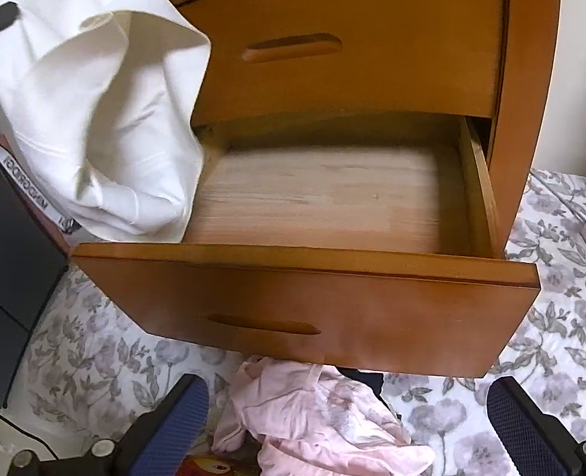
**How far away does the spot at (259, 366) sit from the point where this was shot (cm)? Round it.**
31 cm

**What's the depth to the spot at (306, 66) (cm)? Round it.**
29 cm

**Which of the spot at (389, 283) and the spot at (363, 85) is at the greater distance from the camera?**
the spot at (363, 85)

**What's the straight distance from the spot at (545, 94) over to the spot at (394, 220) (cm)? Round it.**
20 cm

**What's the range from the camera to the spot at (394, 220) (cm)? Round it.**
34 cm

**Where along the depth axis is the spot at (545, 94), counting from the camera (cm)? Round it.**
22 cm

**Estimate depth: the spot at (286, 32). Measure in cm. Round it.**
27 cm

